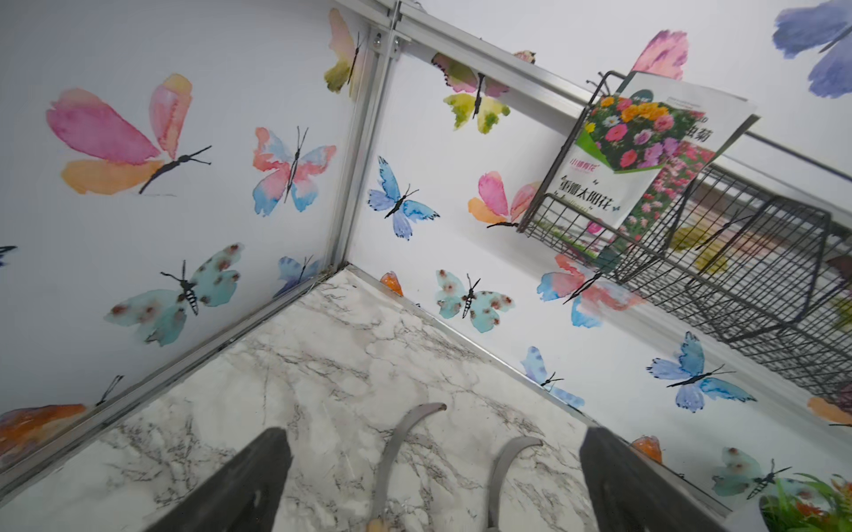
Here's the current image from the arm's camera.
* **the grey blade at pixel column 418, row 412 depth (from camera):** 408 mm.
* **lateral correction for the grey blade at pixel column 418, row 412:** Left.
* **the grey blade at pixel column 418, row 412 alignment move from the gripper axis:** Left 16 mm, then down 258 mm.
